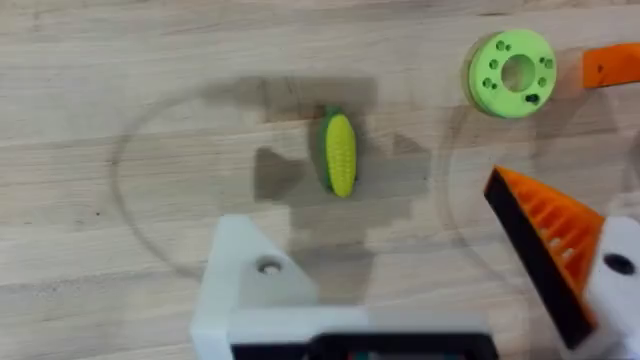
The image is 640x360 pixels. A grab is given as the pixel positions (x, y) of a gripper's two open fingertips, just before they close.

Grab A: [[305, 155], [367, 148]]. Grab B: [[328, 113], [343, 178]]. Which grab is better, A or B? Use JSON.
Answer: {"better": "A", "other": "too_narrow"}

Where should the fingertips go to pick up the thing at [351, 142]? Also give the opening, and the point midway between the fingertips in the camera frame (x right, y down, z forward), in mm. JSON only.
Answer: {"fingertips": [[311, 154], [361, 149]], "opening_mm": 54, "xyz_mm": [20, -33, 386]}

